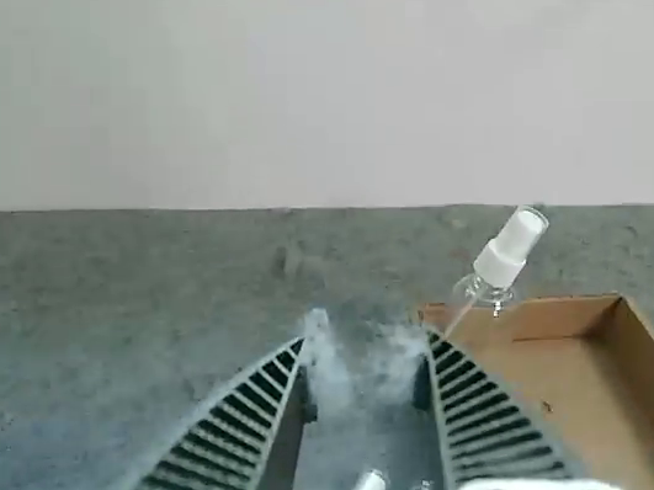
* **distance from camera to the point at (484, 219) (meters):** 0.495
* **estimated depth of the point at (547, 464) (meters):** 0.082
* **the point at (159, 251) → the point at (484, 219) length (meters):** 0.283
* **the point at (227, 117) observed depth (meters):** 0.462
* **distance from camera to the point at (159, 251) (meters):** 0.468
